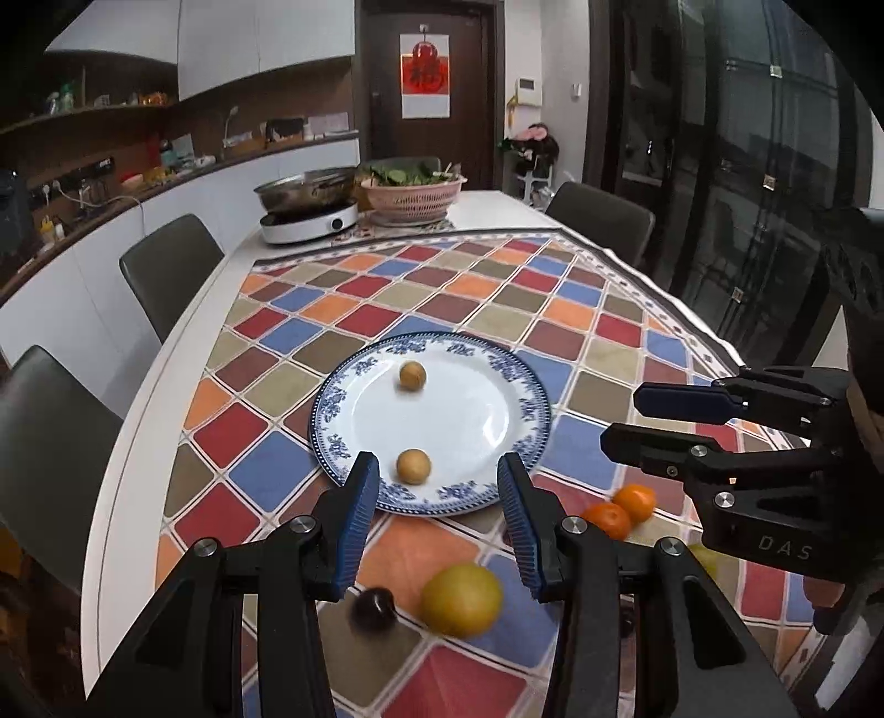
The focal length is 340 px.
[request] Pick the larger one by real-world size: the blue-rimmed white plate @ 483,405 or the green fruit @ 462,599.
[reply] The blue-rimmed white plate.
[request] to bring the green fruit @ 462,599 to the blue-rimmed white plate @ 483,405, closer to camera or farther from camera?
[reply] Farther.
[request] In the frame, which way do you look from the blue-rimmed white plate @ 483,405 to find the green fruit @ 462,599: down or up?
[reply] Down.
